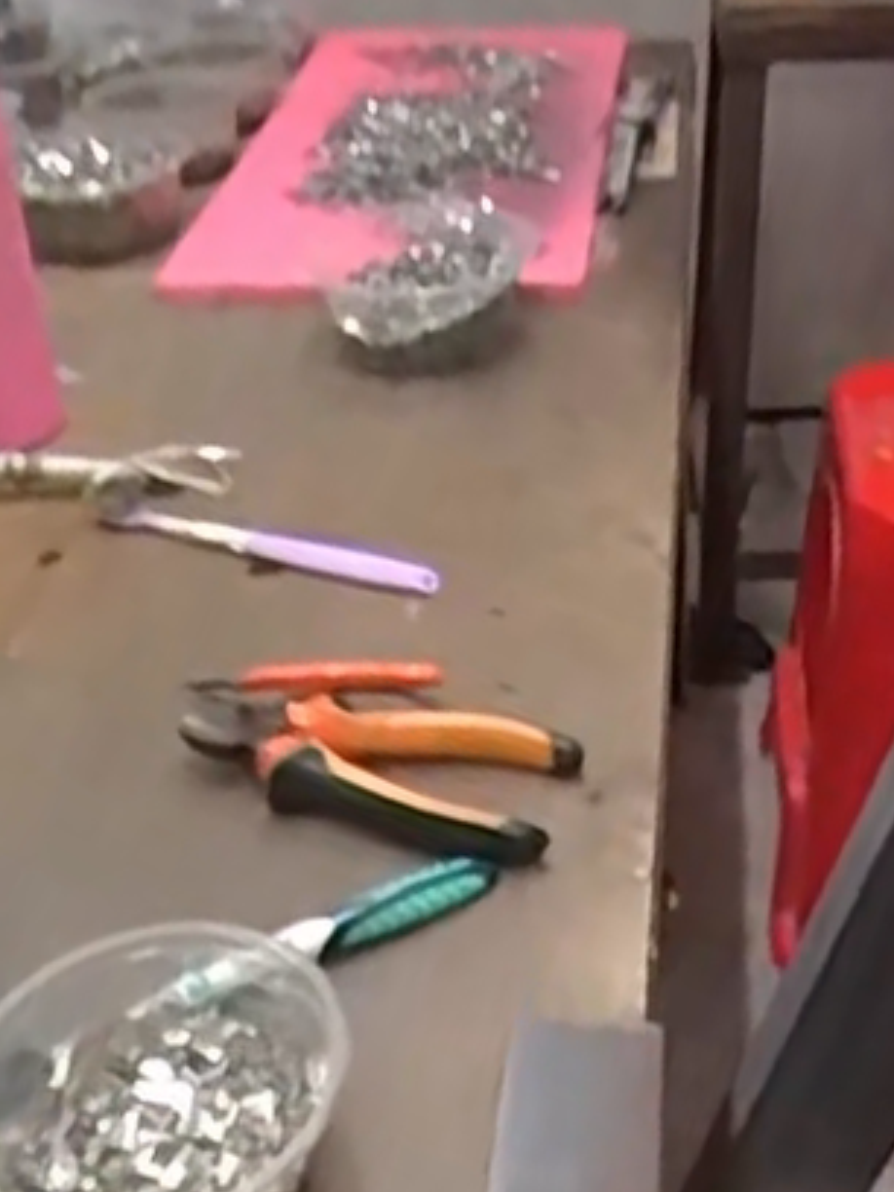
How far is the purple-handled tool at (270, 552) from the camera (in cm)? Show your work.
Edge pixels: (100, 514), (440, 582)
Physical size across the line of sight: about 16.4 cm
Size in pixels = sqrt((440 - 100)^2 + (582 - 514)^2) = 347 px
Focal length: about 1660 px
Distance from the camera = focal length * physical size / size in pixels = 1660 * 16.4 / 347 = 78.5 cm
